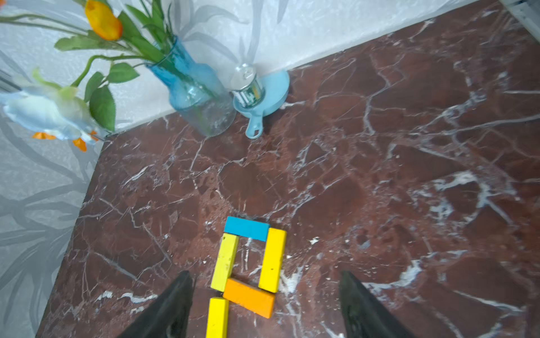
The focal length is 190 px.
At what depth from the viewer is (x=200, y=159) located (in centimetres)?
48.6

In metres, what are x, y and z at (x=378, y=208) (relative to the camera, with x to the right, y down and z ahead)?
(0.186, 0.058, 0.307)

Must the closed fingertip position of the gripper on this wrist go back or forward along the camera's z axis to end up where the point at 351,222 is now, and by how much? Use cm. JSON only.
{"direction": "forward", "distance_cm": 21.8}

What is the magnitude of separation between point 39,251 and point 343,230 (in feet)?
2.641

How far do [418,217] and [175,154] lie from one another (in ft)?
1.803

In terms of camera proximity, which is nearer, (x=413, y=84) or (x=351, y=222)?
(x=351, y=222)

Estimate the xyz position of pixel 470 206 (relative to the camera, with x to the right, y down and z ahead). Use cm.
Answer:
(29.3, 4.7, 26.7)

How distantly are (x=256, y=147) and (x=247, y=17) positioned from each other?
273 millimetres

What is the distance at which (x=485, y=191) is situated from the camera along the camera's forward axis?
0.268 meters

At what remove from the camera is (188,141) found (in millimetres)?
529

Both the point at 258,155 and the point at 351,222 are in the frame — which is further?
the point at 258,155

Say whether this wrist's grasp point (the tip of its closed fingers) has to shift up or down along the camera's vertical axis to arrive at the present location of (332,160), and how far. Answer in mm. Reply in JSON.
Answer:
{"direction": "up", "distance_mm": 69}

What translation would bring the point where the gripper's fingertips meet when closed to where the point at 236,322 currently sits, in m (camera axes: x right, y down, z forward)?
(-0.046, 0.188, 0.224)

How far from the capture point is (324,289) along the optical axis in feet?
0.960

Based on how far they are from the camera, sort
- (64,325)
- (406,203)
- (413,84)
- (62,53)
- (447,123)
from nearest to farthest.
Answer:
(406,203)
(447,123)
(413,84)
(64,325)
(62,53)

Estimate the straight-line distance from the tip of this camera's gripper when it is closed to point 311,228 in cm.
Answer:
25.5

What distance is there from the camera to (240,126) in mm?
479

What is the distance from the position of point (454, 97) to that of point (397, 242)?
0.844 feet

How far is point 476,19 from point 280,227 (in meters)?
0.527

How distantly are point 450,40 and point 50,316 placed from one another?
1.069 metres

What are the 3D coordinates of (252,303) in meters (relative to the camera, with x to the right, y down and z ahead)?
(-0.017, 0.201, 0.308)

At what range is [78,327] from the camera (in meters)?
0.431

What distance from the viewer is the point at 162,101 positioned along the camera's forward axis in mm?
626

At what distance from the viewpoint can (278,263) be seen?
1.035 feet

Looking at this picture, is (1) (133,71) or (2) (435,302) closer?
(2) (435,302)

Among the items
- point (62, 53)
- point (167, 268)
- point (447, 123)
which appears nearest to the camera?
point (447, 123)

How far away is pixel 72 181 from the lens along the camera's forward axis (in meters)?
0.631
